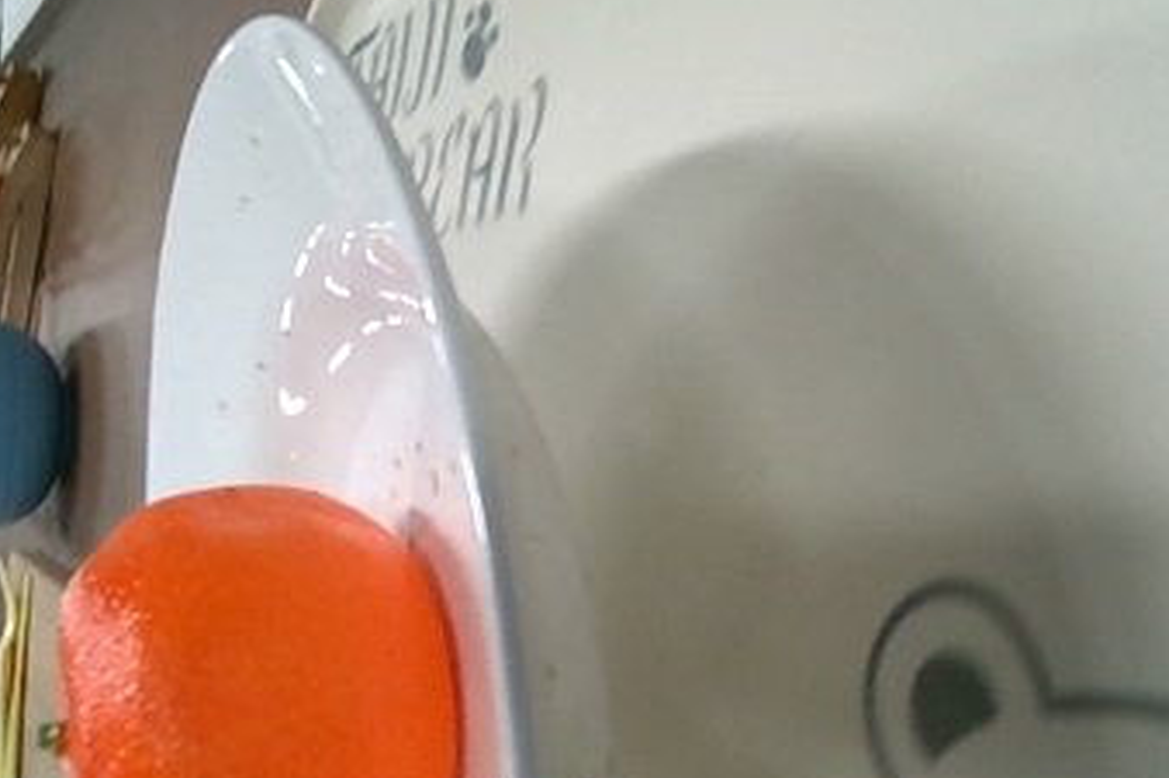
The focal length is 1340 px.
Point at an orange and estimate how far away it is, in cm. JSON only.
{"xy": [254, 644], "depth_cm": 19.3}
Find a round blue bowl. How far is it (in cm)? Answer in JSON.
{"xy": [8, 423], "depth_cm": 73.5}
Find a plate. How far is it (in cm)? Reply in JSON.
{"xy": [323, 361], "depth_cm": 25.3}
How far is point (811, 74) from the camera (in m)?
0.215
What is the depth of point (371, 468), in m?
0.246
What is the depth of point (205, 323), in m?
0.273
